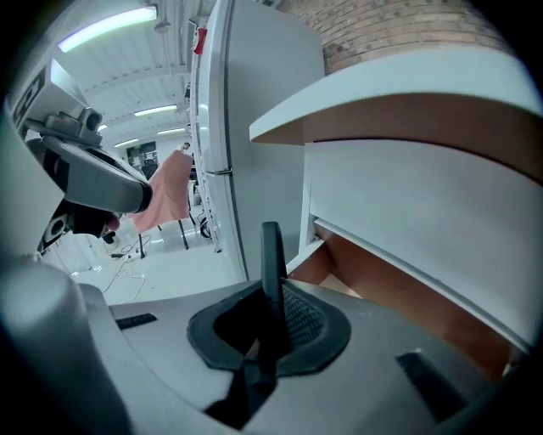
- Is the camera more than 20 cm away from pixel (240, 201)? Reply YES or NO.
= YES
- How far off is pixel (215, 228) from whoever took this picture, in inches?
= 38.7
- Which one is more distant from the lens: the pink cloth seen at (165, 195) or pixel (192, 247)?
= pixel (192, 247)
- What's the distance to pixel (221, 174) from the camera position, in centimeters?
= 37.5
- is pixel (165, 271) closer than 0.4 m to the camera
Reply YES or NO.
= NO
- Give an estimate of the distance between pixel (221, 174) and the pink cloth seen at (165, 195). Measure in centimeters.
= 86.7
